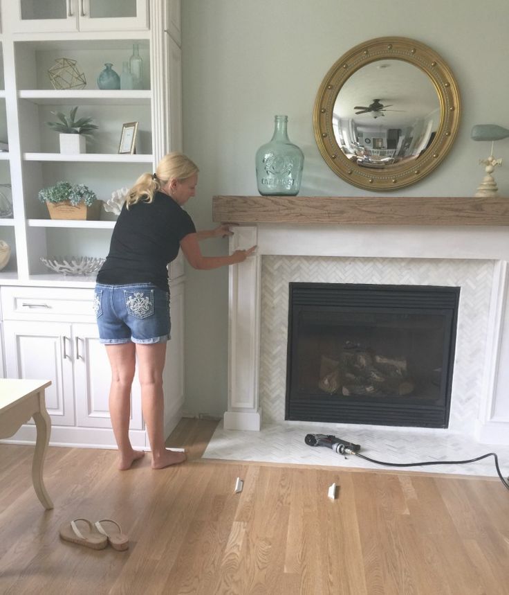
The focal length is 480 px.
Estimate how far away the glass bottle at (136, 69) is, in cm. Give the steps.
Edge pixels: (134, 43), (137, 89)
Actual size ≈ 23.5 cm
Size in pixels = sqrt((137 - 134)^2 + (89 - 43)^2) = 46 px
Distance from the camera = focal length * actual size / size in pixels = 480 * 23.5 / 46 = 245.2 cm
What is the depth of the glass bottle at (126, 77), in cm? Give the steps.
Edge pixels: (125, 61), (127, 89)
Actual size ≈ 14.4 cm
Size in pixels = sqrt((127 - 125)^2 + (89 - 61)^2) = 28 px
Distance from the camera = focal length * actual size / size in pixels = 480 * 14.4 / 28 = 246.9 cm
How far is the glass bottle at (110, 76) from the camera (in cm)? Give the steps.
Edge pixels: (108, 63), (108, 90)
Actual size ≈ 13.6 cm
Size in pixels = 90 - 63 = 27 px
Distance from the camera = focal length * actual size / size in pixels = 480 * 13.6 / 27 = 241.8 cm
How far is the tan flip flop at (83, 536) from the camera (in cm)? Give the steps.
Edge pixels: (59, 530), (108, 544)
Actual size ≈ 18.5 cm
Size in pixels = sqrt((108 - 59)^2 + (544 - 530)^2) = 51 px
Distance from the camera = focal length * actual size / size in pixels = 480 * 18.5 / 51 = 174.1 cm
